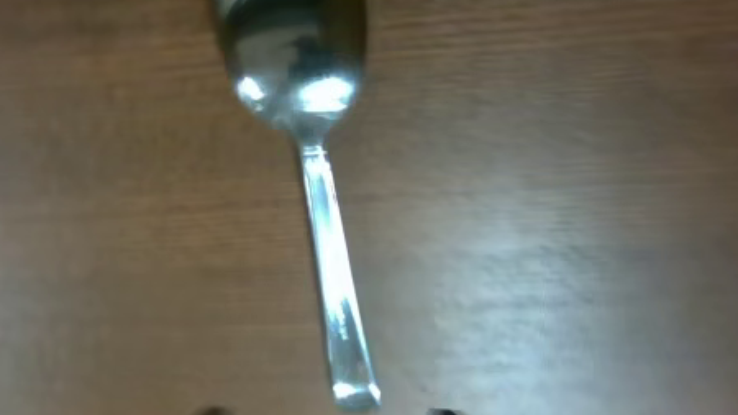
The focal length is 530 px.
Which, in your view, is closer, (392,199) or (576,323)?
(392,199)

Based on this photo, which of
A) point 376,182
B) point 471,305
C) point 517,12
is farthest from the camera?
point 471,305

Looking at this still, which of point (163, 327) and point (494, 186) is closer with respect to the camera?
point (494, 186)

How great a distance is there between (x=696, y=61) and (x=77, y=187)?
19.6 cm

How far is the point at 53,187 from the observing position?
173 millimetres

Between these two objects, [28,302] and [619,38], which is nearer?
[619,38]

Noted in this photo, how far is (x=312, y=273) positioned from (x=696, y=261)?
0.13 metres

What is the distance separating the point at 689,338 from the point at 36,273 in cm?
24.5

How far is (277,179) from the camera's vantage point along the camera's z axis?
0.571ft

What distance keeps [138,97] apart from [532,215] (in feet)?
0.43

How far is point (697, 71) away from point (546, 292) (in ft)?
0.27

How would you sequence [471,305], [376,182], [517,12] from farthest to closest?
[471,305], [376,182], [517,12]

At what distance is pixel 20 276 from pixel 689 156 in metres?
0.23

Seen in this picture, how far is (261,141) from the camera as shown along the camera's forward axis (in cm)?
16.9

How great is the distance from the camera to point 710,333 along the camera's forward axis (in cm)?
20.5

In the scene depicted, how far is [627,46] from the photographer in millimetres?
161

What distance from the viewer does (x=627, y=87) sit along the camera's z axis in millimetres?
165

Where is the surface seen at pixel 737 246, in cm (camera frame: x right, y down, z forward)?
(12.4, 1.4, 19.0)

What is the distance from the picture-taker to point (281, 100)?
145 mm

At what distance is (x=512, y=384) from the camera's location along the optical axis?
214 millimetres

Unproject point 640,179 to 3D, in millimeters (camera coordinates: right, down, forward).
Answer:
(86, -9, 178)

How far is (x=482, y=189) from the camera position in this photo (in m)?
0.18

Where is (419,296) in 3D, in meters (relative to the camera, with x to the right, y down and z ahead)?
(0.018, 0.032, 0.195)
